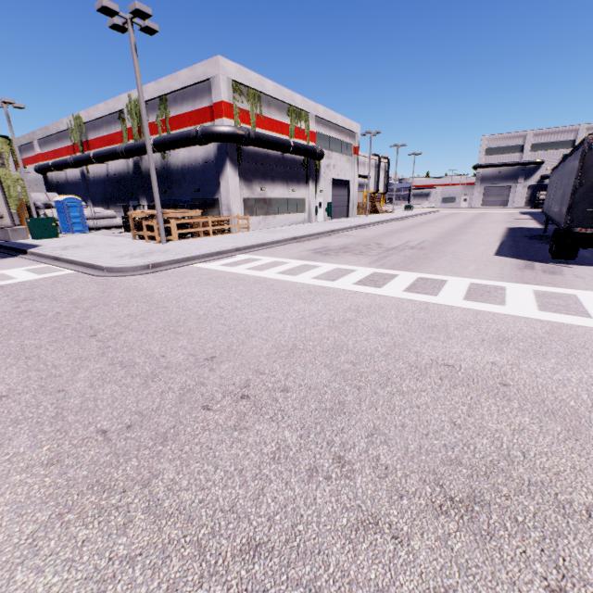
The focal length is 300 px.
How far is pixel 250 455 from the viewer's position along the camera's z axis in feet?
9.24

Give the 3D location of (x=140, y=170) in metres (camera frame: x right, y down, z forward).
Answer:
(-13.95, -11.30, 26.50)

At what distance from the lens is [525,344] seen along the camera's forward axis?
4.84m

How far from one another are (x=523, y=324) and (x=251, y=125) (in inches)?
887

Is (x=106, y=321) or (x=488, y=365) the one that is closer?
(x=488, y=365)

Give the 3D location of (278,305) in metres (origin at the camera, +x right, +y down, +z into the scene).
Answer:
(-0.42, 0.20, 6.90)

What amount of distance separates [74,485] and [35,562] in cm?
59

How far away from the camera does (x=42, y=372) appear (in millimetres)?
4289

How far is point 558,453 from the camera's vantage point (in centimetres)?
277

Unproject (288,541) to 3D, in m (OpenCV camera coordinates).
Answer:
(-0.06, 1.73, 2.10)

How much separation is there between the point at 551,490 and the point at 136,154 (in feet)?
98.4

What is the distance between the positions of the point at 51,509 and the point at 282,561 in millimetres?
1890

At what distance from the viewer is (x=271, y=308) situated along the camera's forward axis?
265 inches

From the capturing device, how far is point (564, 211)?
10336 millimetres

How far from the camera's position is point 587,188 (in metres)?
9.27

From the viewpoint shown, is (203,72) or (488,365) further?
(203,72)

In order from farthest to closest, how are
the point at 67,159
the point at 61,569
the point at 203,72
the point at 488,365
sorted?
the point at 67,159, the point at 203,72, the point at 488,365, the point at 61,569

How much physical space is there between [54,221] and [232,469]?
2388 centimetres

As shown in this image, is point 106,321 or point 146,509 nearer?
point 146,509

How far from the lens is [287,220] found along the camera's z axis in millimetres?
27797

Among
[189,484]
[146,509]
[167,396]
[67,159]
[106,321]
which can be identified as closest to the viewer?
[146,509]

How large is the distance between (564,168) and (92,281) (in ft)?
63.1

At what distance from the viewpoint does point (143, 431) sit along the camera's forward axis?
314 centimetres
